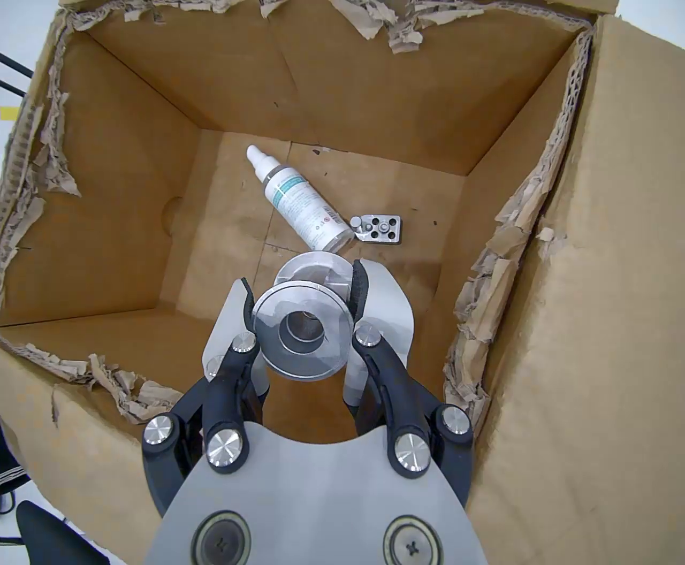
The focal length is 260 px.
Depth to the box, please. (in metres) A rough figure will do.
0.18
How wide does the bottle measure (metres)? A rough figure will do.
0.04
